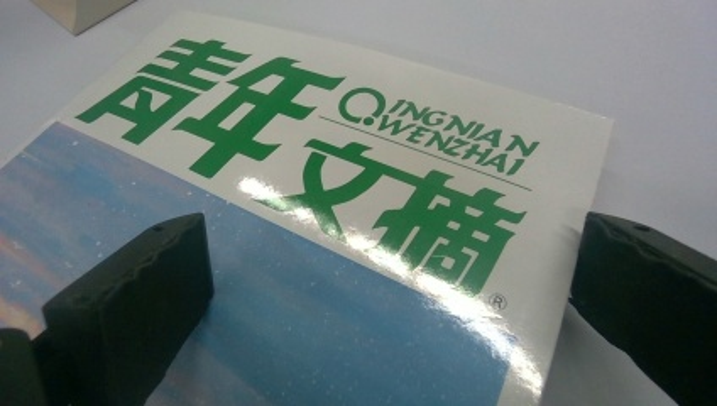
Check which of the surface at (x=242, y=119) and the surface at (x=650, y=361) is farther from the camera.
Comparing the surface at (x=650, y=361) and the surface at (x=242, y=119), the more distant object is the surface at (x=242, y=119).
The magazine at (x=339, y=170) nearer to the lens than the surface at (x=535, y=295)?
No
If I'm looking through this camera, how far away is the surface at (x=24, y=54)?
Seen from the camera, the surface at (x=24, y=54) lies at a depth of 7.7 inches.
